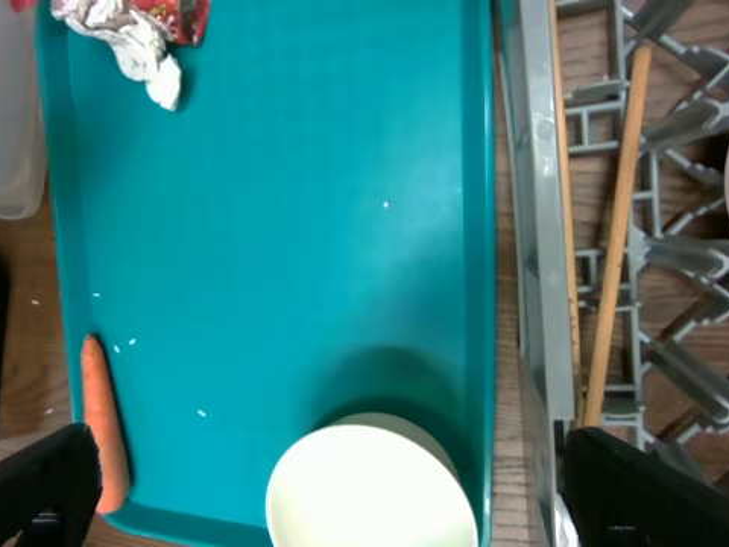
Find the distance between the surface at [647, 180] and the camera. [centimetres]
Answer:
25.0 centimetres
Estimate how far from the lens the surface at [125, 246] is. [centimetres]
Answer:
34.7 centimetres
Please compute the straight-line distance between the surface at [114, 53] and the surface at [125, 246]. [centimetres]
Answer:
13.0 centimetres
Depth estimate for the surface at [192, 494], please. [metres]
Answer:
0.357 metres
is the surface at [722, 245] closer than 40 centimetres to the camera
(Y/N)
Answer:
Y
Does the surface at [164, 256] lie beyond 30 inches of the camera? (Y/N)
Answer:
N
